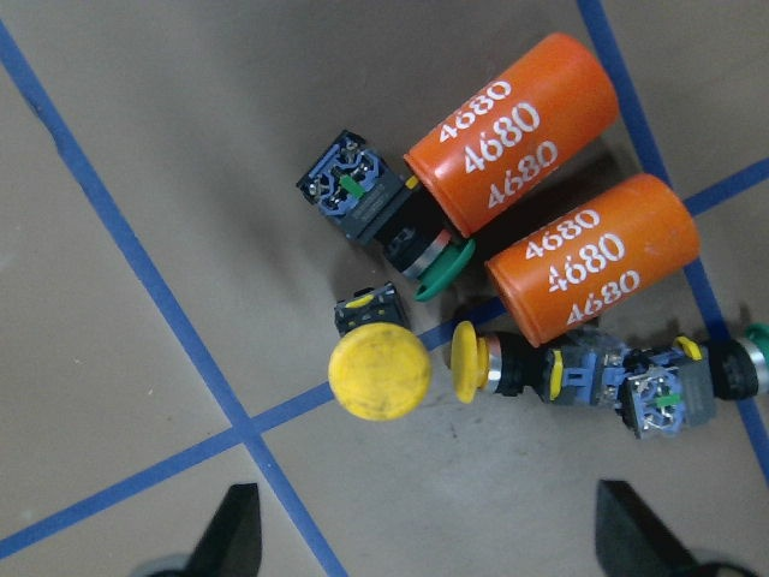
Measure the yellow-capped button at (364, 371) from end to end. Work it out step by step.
Real span ≈ 3.8 cm
Endpoints: (328, 371), (430, 371)
Apparent span = 430 - 328 = 102 px
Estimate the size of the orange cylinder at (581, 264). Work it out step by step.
Real span ≈ 8.2 cm
Endpoints: (507, 307), (684, 206)
Apparent span = √((684 - 507)² + (307 - 206)²) = 204 px
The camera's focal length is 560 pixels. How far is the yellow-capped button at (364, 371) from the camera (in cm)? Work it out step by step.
Depth = focal length × real span / apparent span = 560 × 3.8 / 102 = 20.9 cm
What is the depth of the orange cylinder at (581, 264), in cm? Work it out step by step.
Depth = focal length × real span / apparent span = 560 × 8.2 / 204 = 22.5 cm
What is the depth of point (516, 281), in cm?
23.4
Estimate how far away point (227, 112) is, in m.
0.26
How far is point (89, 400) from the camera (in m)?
0.28
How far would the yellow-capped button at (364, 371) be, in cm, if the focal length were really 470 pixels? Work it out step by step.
Depth = focal length × real span / apparent span = 470 × 3.8 / 102 = 17.5 cm
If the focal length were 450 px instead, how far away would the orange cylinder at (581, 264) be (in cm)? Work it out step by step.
Depth = focal length × real span / apparent span = 450 × 8.2 / 204 = 18.1 cm
